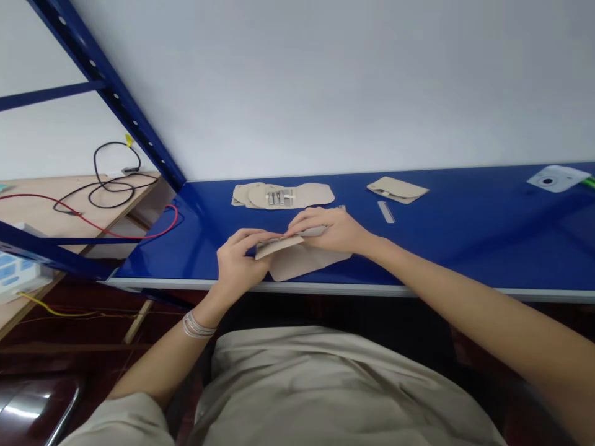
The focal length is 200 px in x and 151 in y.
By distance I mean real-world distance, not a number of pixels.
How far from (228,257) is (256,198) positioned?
0.798ft

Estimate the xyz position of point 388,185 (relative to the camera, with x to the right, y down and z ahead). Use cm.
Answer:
(19.8, -11.1, 48.2)

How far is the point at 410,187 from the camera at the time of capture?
1.563ft

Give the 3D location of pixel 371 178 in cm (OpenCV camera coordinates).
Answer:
(17.4, -14.3, 51.1)

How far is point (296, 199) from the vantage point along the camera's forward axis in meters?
0.46

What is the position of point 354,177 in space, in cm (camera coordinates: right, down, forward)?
(13.6, -15.2, 51.8)

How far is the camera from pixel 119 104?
349 millimetres

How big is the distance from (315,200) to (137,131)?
0.46 m

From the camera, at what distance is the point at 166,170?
48.5 centimetres

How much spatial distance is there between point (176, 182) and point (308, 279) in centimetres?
49.8

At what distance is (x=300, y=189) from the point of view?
488 mm

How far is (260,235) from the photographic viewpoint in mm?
274

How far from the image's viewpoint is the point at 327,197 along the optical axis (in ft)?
1.53

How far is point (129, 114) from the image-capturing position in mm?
368

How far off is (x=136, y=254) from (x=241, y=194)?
0.953 feet

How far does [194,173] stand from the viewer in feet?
1.71
